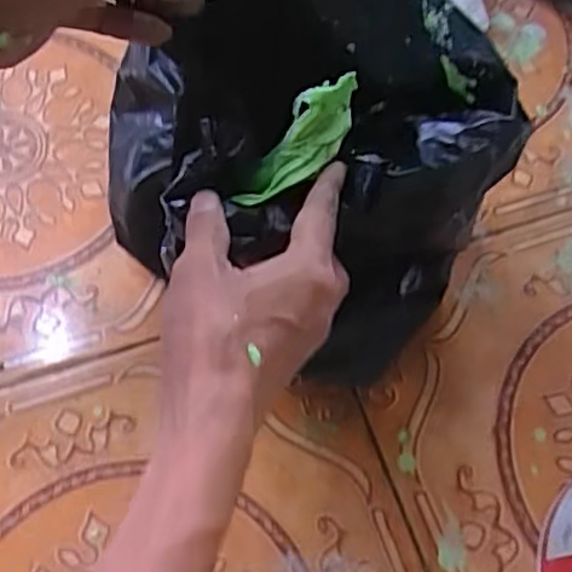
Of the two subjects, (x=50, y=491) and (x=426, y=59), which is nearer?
(x=426, y=59)

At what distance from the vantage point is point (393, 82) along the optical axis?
18.07 inches

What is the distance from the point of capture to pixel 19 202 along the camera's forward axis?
2.035ft

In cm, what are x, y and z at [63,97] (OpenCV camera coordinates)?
(-18.8, -16.0, 65.4)

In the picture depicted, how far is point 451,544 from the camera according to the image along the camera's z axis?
1.783 ft

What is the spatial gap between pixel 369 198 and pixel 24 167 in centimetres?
32.7

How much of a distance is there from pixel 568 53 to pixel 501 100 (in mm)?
318

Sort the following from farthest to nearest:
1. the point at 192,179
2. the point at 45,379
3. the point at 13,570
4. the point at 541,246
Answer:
the point at 541,246 > the point at 45,379 > the point at 13,570 > the point at 192,179

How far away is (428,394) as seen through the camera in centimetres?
58.2

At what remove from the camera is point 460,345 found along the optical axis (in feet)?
1.967

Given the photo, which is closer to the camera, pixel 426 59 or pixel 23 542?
pixel 426 59

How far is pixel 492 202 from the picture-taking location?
643mm

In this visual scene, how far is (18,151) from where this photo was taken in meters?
0.636

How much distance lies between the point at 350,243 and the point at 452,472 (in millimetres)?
186

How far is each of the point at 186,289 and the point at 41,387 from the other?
0.269 metres

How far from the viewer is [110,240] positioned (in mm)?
606

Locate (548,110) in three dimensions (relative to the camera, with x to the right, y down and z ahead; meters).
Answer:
(0.230, -0.154, 0.693)

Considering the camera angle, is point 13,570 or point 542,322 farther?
point 542,322

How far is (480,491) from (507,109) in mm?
266

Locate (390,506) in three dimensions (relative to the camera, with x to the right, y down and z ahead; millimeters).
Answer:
(71, 150, 553)

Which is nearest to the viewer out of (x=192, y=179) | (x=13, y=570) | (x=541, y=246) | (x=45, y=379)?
(x=192, y=179)

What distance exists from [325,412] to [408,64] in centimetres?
25.2

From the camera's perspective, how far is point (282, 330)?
34.5 centimetres
